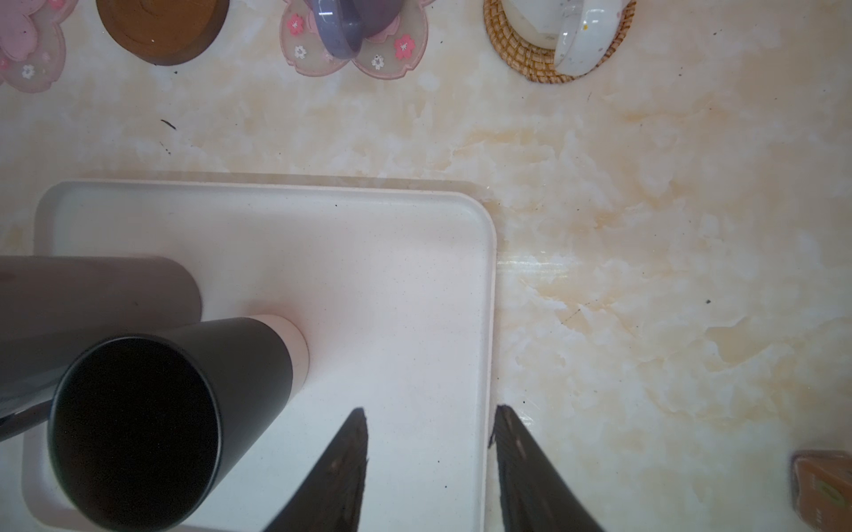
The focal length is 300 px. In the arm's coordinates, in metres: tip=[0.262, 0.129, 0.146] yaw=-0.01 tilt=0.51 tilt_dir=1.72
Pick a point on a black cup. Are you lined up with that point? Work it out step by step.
Black cup: pixel (208, 372)
Spot straight below the gripper: (444, 335)
Error right in the image ≈ -0.107 m
Error up in the image ≈ 0.001 m
Image right, in the arm's axes = (cos(yaw), sin(yaw)) = (cos(-0.01), sin(-0.01)) = (1.000, -0.010)
Image up, in the arm's axes = (-sin(yaw), cos(yaw)) = (0.010, 1.000)
Move = error right × image right + error up × image up = -0.107 × (1.000, -0.010) + 0.001 × (0.010, 1.000) = (-0.107, 0.002) m
Target = tip + move = (0.262, 0.129) + (-0.107, 0.002) = (0.155, 0.131) m
Length of the move = √((-0.107)² + 0.002²) = 0.107 m
Lined up (within 0.02 m)? 0.107 ≥ 0.02, so no
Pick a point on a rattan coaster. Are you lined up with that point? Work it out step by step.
Rattan coaster: pixel (530, 60)
Spot straight below the gripper: (444, 335)
Error right in the image ≈ 0.062 m
Error up in the image ≈ 0.192 m
Image right, in the arm's axes = (cos(yaw), sin(yaw)) = (cos(-0.01), sin(-0.01)) = (1.000, -0.010)
Image up, in the arm's axes = (-sin(yaw), cos(yaw)) = (0.010, 1.000)
Move = error right × image right + error up × image up = 0.062 × (1.000, -0.010) + 0.192 × (0.010, 1.000) = (0.064, 0.191) m
Target = tip + move = (0.262, 0.129) + (0.064, 0.191) = (0.326, 0.320) m
Length of the move = √(0.064² + 0.191²) = 0.201 m
Lined up (within 0.02 m)? 0.201 ≥ 0.02, so no
